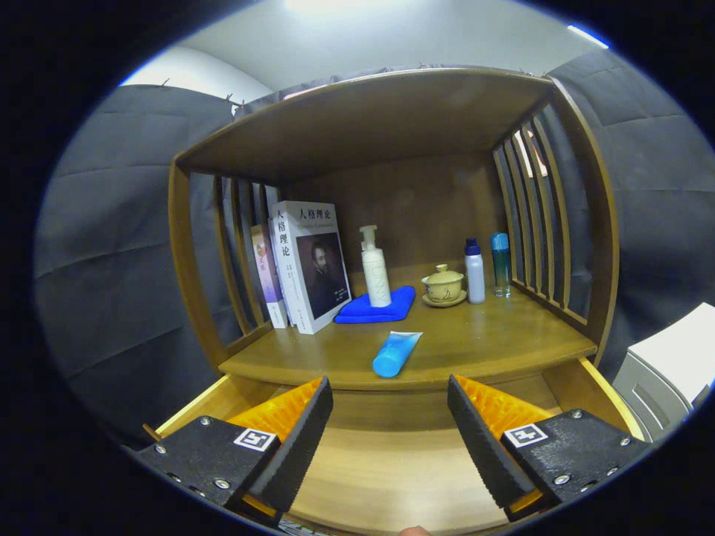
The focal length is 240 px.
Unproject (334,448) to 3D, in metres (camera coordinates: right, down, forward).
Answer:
(-0.044, 0.287, 0.250)

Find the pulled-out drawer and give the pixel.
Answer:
(386, 461)

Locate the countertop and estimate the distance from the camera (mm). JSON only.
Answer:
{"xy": [498, 343], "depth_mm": 265}

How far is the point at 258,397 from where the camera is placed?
35.2 cm

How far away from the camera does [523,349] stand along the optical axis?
23.2 centimetres

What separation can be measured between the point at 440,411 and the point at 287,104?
52.3 centimetres

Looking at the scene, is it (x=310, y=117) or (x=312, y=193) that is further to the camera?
(x=312, y=193)

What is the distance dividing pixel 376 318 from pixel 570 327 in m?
0.332

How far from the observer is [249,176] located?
463 millimetres

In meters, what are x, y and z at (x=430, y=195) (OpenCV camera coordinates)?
(0.170, -0.201, 0.540)

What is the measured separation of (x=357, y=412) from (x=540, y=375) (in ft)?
1.051

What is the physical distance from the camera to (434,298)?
1.473ft

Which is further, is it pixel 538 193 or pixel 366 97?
pixel 538 193

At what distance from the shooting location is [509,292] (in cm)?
43.3

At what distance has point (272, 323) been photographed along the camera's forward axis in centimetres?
49.7

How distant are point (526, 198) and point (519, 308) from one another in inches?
8.91

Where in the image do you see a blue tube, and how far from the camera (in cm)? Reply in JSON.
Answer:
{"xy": [394, 353], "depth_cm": 25.5}

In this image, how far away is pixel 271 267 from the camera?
1.571ft

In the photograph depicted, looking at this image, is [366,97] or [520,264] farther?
[520,264]

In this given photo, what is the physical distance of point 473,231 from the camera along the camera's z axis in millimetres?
524
